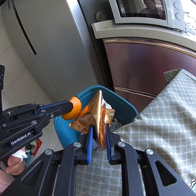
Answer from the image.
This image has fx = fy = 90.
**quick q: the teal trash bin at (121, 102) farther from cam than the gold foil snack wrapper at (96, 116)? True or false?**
true

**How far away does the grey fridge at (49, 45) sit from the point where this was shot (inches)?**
Its depth is about 17.3 inches.

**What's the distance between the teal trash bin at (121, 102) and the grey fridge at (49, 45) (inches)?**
approx 20.9 inches

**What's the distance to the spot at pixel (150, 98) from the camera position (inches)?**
Depth: 20.6 inches.

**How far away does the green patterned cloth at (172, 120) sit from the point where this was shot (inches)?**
The camera is 4.3 inches from the green patterned cloth at (172, 120).

